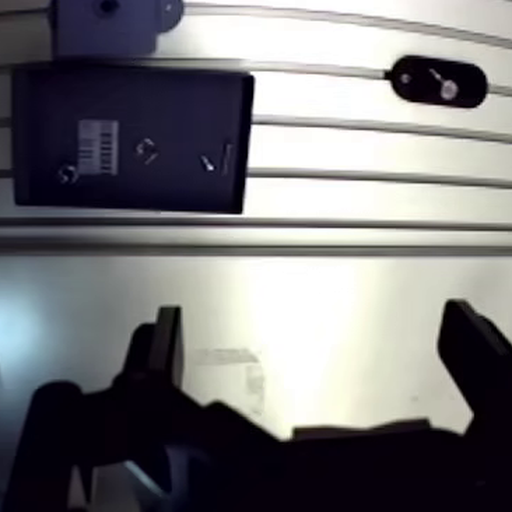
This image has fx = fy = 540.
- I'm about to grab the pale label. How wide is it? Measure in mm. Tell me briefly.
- The pale label measures 38 millimeters across.
